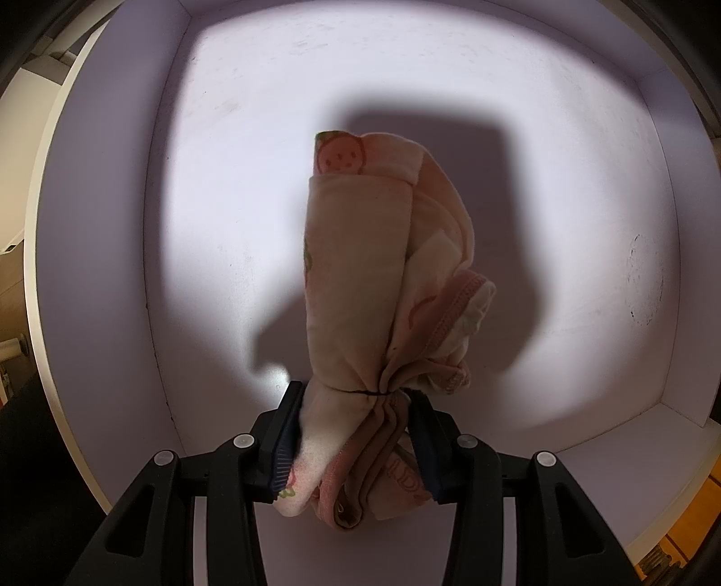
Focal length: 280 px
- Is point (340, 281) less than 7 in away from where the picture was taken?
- yes
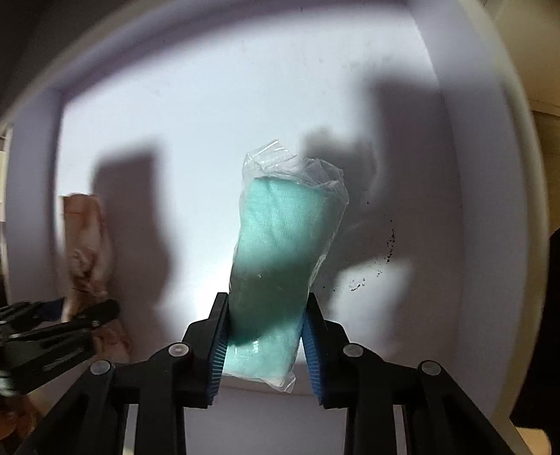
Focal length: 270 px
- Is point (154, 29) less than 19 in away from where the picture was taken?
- yes
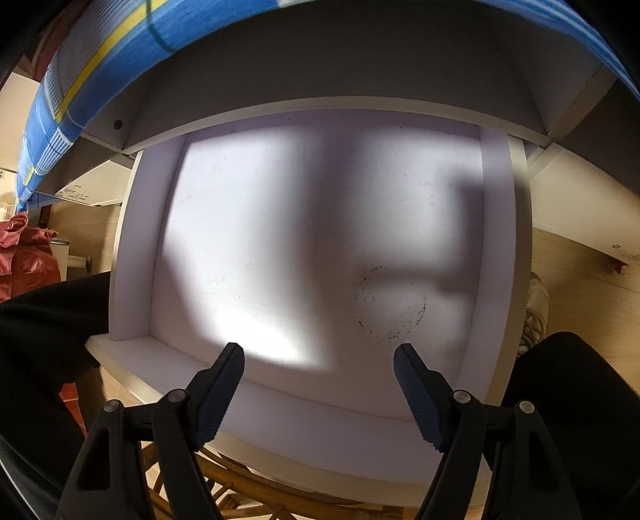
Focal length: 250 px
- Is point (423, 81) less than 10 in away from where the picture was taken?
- yes
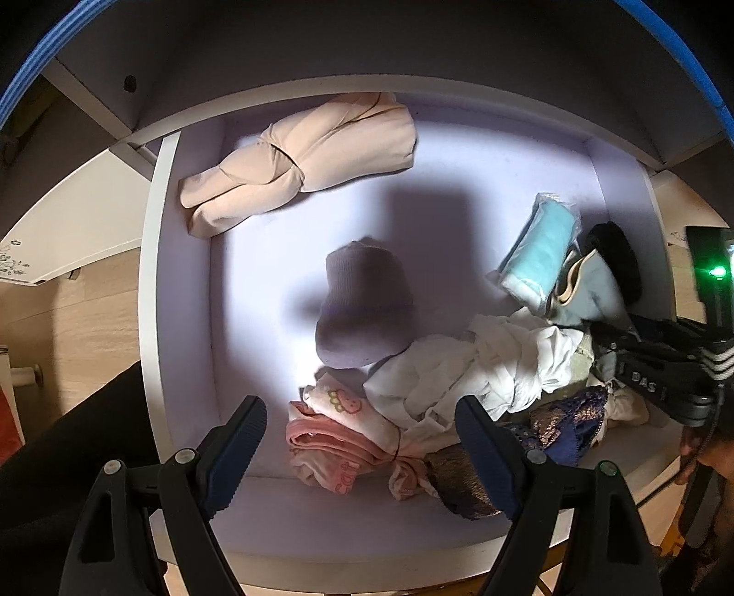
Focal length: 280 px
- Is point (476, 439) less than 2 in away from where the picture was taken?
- no
